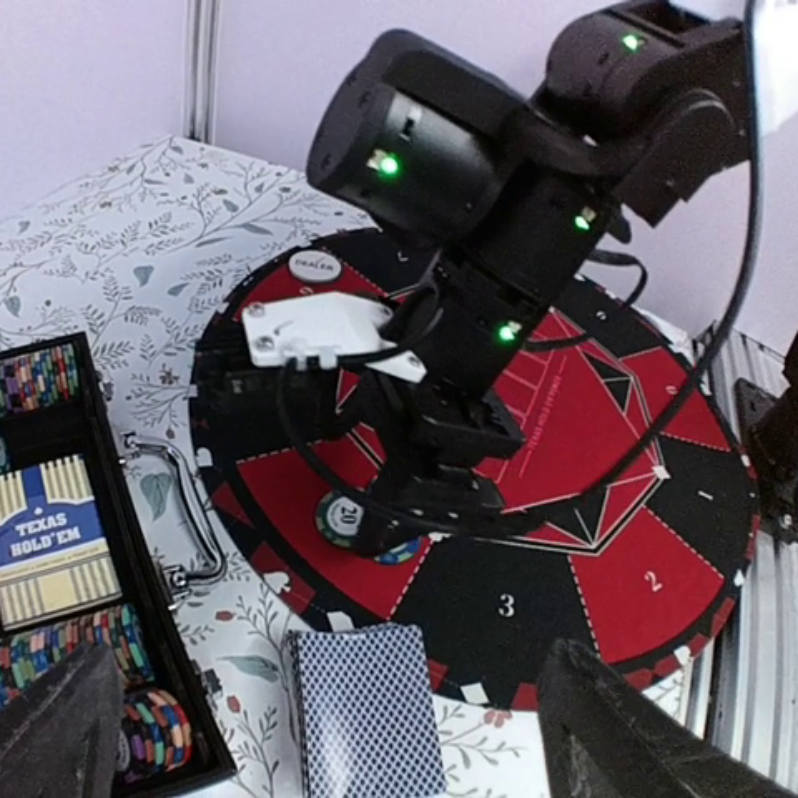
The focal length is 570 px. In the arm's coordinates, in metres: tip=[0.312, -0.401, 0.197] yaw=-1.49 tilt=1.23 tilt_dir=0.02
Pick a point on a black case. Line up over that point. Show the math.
Black case: at (73, 428)
Spot straight below the gripper: (272, 776)
Gap right in the picture ≈ -0.140 m
Gap up in the picture ≈ 0.194 m
Picture right, in the arm's axes = (cos(yaw), sin(yaw)) = (cos(-1.49), sin(-1.49)) = (0.081, -0.997)
Picture up, in the arm's axes = (-sin(yaw), cos(yaw)) = (0.997, 0.081)
Move = gap right × picture right + gap up × picture up = -0.140 × (0.081, -0.997) + 0.194 × (0.997, 0.081) = (0.182, 0.155) m
New position = tip + move = (0.312, -0.401) + (0.182, 0.155) = (0.494, -0.246) m
Distance to move = √(0.182² + 0.155²) = 0.239 m
Lined up before moving (within 0.02 m)? 0.239 ≥ 0.02, so no
